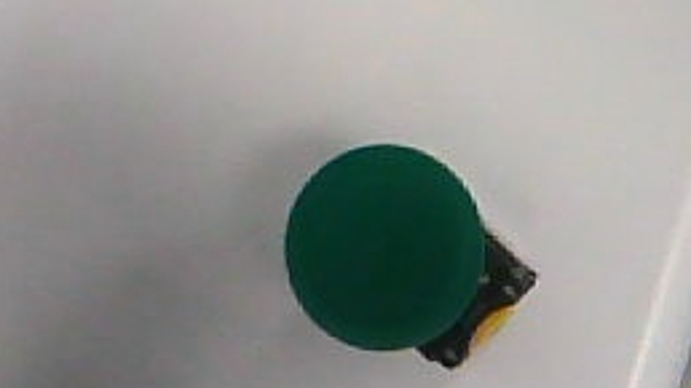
gripper aperture needed for the green-capped button in cm? 3.8
I want to know how far the green-capped button is from the camera. Report lengths in cm. 24.2
